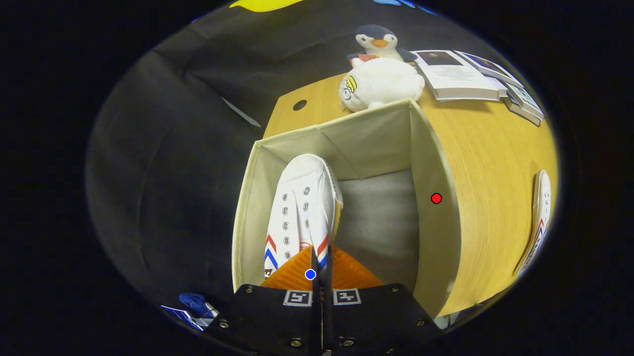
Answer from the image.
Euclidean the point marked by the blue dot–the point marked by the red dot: 12.6 cm.
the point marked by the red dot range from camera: 11.9 cm.
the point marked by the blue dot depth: 9.2 cm.
